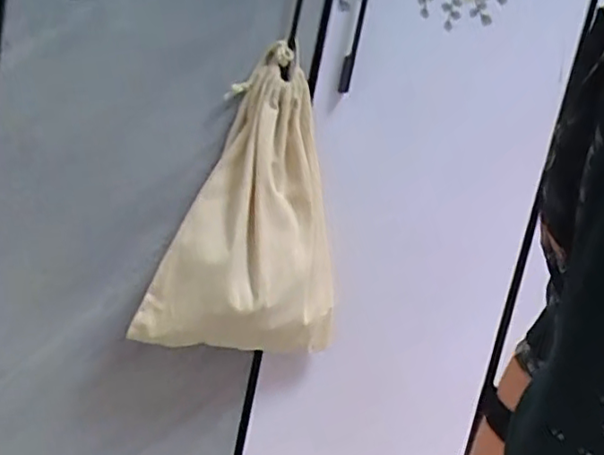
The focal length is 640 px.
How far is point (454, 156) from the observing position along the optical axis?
971 millimetres

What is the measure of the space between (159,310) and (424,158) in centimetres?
44.4

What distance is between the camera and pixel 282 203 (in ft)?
2.638

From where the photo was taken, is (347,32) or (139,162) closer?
(347,32)

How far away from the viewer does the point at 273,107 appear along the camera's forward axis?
2.589ft

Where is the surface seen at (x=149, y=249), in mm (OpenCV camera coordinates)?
(-240, 35, 1003)

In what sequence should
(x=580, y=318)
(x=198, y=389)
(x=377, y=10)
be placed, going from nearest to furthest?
(x=580, y=318), (x=377, y=10), (x=198, y=389)

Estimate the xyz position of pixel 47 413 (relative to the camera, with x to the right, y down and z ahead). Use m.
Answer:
(-0.350, 0.255, 0.876)

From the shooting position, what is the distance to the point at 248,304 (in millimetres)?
767

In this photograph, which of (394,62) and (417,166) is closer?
(394,62)

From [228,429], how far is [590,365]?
0.798 metres

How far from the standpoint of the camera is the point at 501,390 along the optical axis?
0.478 m

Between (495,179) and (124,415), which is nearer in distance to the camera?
(124,415)

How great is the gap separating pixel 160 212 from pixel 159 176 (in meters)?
0.169

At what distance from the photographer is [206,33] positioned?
2.119 feet

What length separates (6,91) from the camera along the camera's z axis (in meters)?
0.727

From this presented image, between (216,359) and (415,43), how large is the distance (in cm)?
50.9

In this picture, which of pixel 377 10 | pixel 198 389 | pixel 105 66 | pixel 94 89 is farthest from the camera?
pixel 198 389

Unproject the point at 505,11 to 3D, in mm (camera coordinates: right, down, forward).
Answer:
(279, -296, 875)

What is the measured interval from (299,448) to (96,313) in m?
0.407

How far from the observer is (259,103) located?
80.3 centimetres

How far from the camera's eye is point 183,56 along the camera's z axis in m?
0.672

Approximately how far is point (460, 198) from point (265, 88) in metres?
0.385
